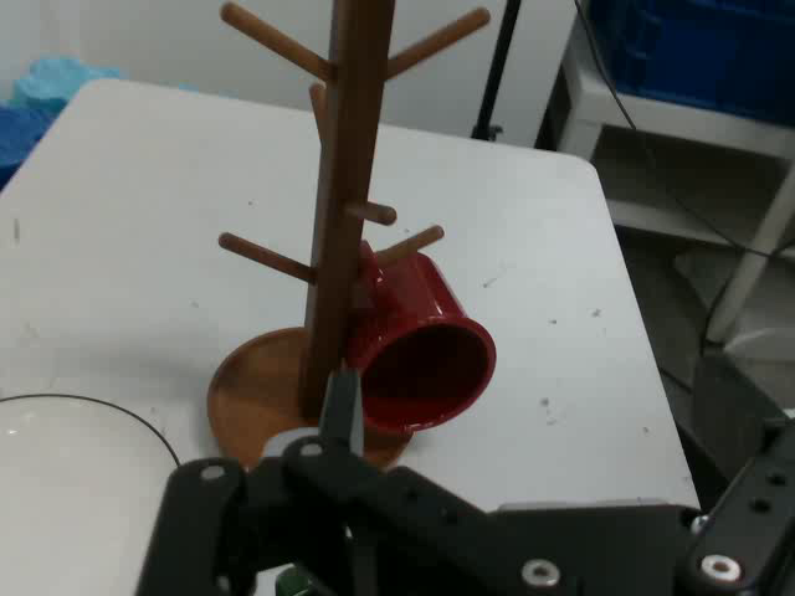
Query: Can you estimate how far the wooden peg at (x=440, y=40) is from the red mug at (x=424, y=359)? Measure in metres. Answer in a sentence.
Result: Between the red mug at (x=424, y=359) and the wooden peg at (x=440, y=40), the distance is 0.240 metres.
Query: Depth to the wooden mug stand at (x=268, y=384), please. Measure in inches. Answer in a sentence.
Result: The camera is separated from the wooden mug stand at (x=268, y=384) by 21.1 inches.
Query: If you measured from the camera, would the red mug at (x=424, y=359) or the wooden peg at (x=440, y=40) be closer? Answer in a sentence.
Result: Of the two, the red mug at (x=424, y=359) and the wooden peg at (x=440, y=40), the one nearest the camera is the wooden peg.
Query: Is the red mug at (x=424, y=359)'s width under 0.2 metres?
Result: yes
